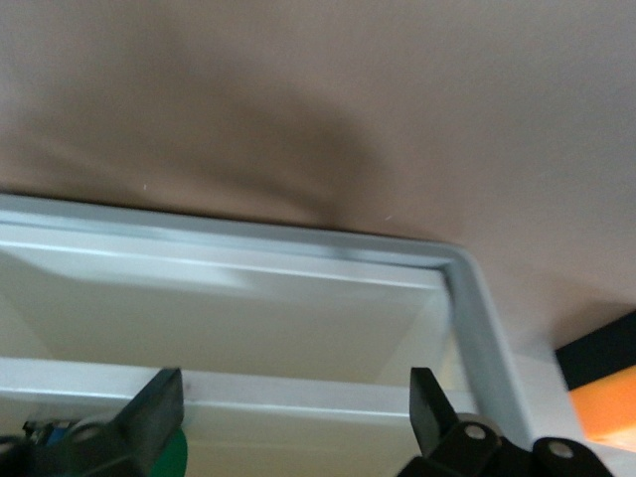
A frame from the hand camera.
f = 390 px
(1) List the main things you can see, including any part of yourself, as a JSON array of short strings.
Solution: ["black gripper fingers", "pale container with a grey rim and a divider", "brownish surface", "orange and black object", "partly hidden green object"]
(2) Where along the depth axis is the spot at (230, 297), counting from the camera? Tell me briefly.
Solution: 212 mm from the camera.
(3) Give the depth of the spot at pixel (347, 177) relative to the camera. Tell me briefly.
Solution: The depth is 182 mm.
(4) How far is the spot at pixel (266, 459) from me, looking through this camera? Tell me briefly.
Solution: 205 mm or so.
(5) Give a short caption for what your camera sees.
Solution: Gripper over a divided, pale container
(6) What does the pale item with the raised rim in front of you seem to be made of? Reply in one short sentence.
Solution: It seems to be made of smooth plastic.
